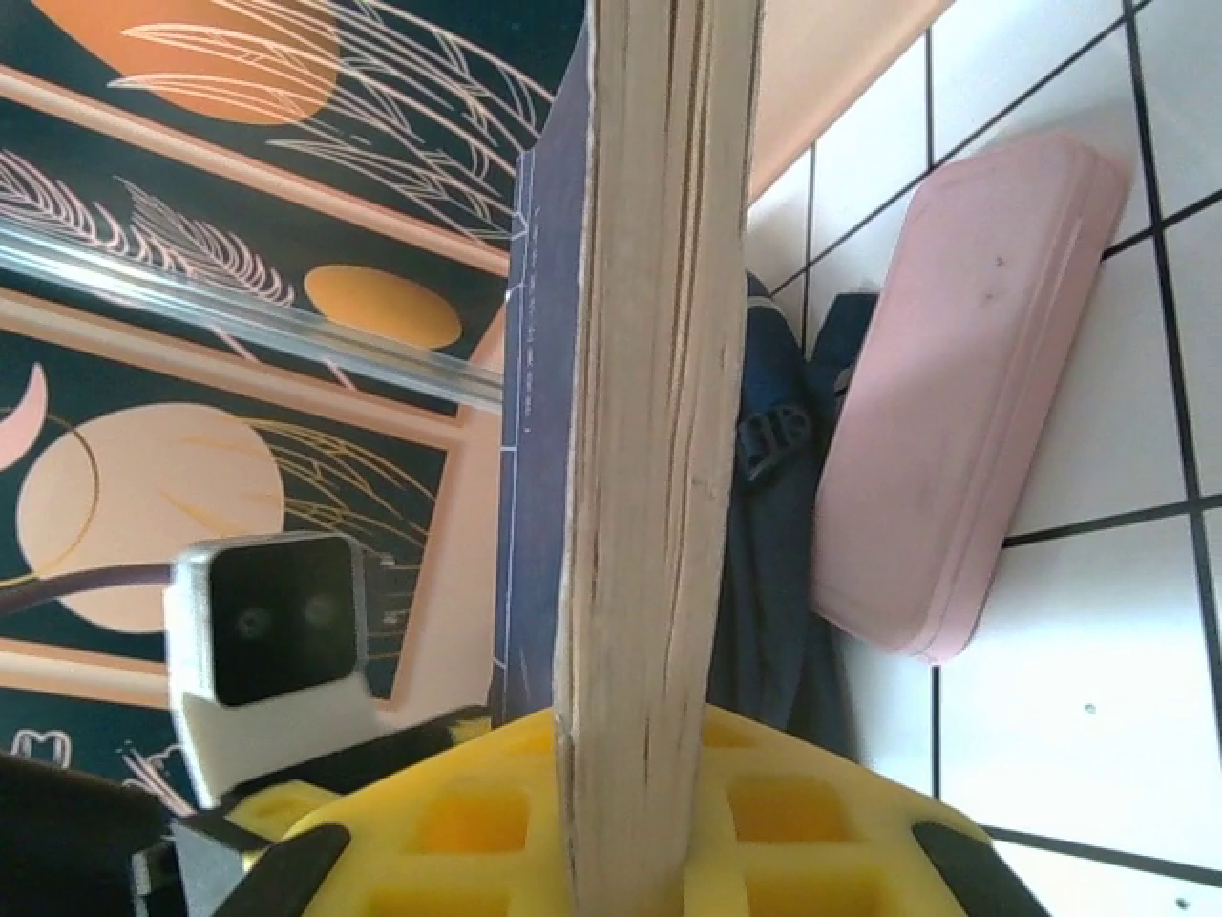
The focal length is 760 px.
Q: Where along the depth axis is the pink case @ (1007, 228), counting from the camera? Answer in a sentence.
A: Along the camera's viewing axis, the pink case @ (1007, 228) is 11.0in out.
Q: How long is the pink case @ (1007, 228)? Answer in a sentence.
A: The longest side of the pink case @ (1007, 228) is approximately 7.9in.
